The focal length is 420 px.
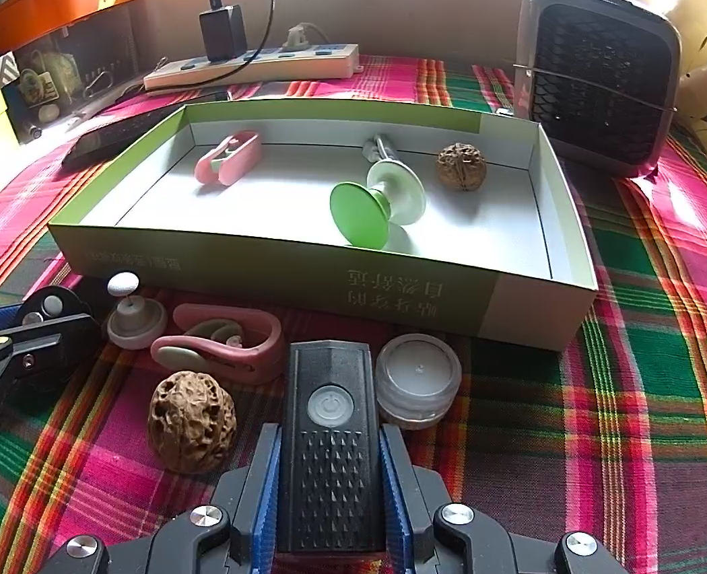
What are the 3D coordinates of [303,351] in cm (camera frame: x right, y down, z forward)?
(-1.5, 1.9, 12.3)

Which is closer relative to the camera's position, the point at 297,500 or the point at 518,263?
the point at 297,500

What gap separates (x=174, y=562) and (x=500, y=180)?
9.58 inches

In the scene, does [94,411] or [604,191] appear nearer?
[94,411]

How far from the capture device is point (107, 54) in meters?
0.485

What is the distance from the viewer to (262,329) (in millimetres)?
142

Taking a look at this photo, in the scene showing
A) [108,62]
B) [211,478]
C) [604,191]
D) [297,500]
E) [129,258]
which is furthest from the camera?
[108,62]

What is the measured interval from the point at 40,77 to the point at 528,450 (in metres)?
0.701

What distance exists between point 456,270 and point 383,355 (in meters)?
0.036

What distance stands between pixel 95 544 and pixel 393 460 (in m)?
0.071

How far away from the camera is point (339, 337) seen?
15.6 cm

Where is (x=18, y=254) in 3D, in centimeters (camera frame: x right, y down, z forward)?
(-22.6, -3.0, 21.5)

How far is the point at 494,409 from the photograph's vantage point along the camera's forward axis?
13.3cm

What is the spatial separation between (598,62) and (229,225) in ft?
0.829

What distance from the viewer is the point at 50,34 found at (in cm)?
37.4

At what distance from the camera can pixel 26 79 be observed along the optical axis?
1.403 ft

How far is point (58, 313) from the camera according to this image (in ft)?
0.477

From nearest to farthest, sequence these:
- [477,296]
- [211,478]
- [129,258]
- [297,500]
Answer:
[297,500] → [211,478] → [477,296] → [129,258]

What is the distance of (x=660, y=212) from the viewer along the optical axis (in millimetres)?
227

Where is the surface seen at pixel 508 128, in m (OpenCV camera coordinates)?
(0.095, -0.099, 0.229)

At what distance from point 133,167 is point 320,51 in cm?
27.2

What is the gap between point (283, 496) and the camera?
0.300 ft

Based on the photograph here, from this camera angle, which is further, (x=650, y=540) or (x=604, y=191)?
(x=604, y=191)
